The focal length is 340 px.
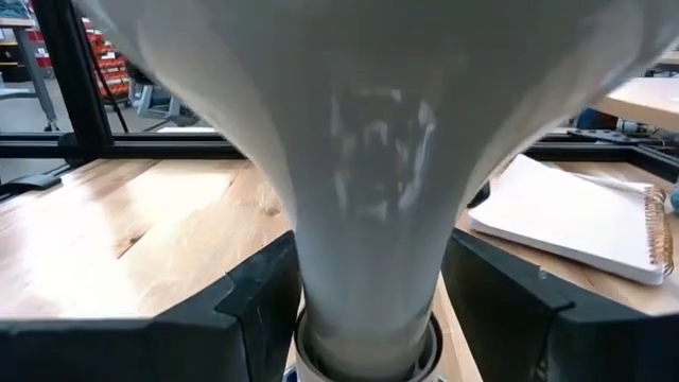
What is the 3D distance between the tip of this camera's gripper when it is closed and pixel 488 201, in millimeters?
236

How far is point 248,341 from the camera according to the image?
2.43 inches

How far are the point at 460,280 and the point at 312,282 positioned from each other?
4.0 centimetres

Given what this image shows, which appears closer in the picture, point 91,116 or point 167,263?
point 167,263

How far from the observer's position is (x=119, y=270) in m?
0.251

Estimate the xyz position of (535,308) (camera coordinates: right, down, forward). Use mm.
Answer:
(36, 21, 62)

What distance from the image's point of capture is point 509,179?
35.0 centimetres

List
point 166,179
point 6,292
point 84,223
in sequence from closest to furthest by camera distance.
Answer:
1. point 6,292
2. point 84,223
3. point 166,179

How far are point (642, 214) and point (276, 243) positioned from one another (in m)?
0.326

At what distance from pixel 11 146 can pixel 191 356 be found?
0.646 metres

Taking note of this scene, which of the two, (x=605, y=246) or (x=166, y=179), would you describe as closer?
(x=605, y=246)

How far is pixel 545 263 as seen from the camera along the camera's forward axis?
247 mm

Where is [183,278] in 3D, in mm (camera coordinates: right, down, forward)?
(-111, 62, 243)

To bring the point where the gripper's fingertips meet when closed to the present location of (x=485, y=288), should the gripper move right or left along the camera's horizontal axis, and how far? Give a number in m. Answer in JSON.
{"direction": "right", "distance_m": 0.023}

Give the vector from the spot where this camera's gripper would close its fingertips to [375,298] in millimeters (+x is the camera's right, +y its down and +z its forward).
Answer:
(-3, 4, -37)

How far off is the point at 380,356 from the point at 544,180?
332mm

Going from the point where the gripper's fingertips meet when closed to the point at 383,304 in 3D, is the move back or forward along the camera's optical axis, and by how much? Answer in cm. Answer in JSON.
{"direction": "back", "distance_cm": 3.6}

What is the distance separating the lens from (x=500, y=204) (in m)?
0.304

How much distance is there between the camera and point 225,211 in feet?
1.108

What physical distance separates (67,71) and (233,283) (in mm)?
523

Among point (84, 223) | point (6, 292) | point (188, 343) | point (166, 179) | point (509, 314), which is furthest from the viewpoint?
point (166, 179)

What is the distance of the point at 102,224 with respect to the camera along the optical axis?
316 millimetres

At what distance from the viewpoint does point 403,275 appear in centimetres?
6.9

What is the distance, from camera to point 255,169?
0.440 m

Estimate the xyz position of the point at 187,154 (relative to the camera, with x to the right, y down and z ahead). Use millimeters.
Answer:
(-212, -51, 477)

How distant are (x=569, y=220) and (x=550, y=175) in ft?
0.308

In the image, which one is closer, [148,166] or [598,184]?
[598,184]
